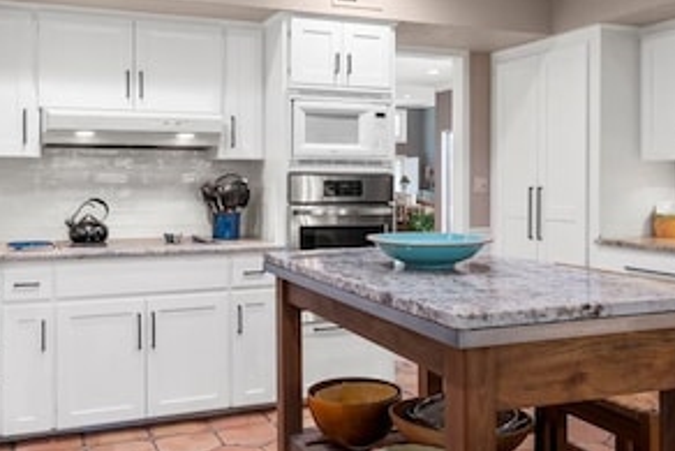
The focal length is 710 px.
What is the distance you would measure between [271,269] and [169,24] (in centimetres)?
201

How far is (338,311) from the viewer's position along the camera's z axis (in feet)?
6.95

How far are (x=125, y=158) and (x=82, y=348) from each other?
122 cm

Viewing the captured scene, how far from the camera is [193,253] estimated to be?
11.9 feet

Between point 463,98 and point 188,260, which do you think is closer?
point 188,260

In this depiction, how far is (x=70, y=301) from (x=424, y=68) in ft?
17.2

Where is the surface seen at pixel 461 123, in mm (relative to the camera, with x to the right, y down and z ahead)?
(883, -744, 5116)

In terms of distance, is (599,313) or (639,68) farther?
(639,68)

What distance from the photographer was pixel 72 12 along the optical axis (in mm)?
3698

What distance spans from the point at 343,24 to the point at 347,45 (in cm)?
12

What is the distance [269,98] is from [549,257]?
2080 millimetres

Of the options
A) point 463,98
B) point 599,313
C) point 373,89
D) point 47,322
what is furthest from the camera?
point 463,98

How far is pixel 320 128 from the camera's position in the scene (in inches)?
157

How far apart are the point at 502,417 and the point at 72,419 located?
7.24ft

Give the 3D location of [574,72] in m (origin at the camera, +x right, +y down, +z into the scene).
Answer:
(1.46, -0.95, 4.39)

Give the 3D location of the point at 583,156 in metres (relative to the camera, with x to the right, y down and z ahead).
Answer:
(1.48, -0.43, 4.34)

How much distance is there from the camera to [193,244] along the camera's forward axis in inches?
152

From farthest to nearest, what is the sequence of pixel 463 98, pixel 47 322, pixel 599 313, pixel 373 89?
pixel 463 98 → pixel 373 89 → pixel 47 322 → pixel 599 313

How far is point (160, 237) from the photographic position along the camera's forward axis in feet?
13.8

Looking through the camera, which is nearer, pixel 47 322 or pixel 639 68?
pixel 47 322

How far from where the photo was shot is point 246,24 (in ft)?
13.4

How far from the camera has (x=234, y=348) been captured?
3.78 meters

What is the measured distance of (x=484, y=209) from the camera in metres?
5.18
